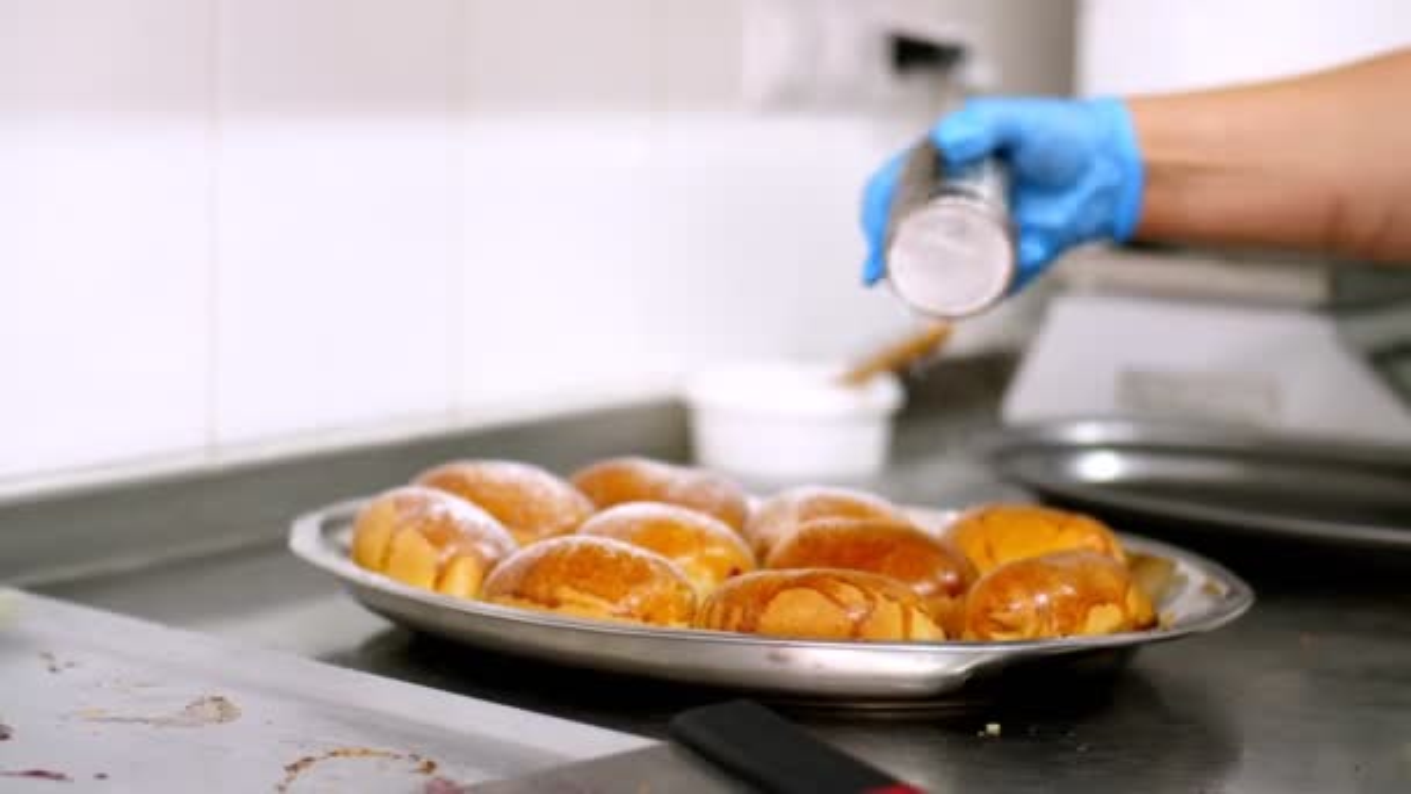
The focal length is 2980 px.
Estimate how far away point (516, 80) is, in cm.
180.9
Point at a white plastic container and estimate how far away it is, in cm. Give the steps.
Position in the image: (790, 421)
Opposite edges: (690, 414), (889, 428)
Span in the image = √((889 - 690)² + (428 - 414)²) = 199 px
Actual span ≈ 12.6 cm
Distance from the camera = focal length × actual span / span in the image = 2980 × 12.6 / 199 = 188.7 cm
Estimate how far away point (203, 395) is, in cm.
158.7
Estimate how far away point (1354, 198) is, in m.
1.631
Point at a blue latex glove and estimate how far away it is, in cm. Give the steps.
Position in the image: (1043, 175)
Opposite edges: (864, 196), (1140, 161)
Span in the image = √((1140 - 864)² + (196 - 161)²) = 278 px
Actual span ≈ 14.8 cm
Distance from the camera = focal length × actual span / span in the image = 2980 × 14.8 / 278 = 158.6 cm
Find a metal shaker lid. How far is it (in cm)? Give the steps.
Position in the image: (950, 258)
Opposite edges: (887, 272), (1012, 242)
Span in the image = √((1012 - 887)² + (272 - 242)²) = 129 px
Actual span ≈ 5.9 cm
Distance from the camera = focal length × actual span / span in the image = 2980 × 5.9 / 129 = 136.3 cm
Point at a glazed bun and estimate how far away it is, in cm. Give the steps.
Position in the image: (818, 607)
Opposite edges: (704, 602), (943, 630)
Span in the image = √((943 - 704)² + (630 - 602)²) = 241 px
Actual span ≈ 10.2 cm
Distance from the camera = focal length × actual span / span in the image = 2980 × 10.2 / 241 = 126.1 cm
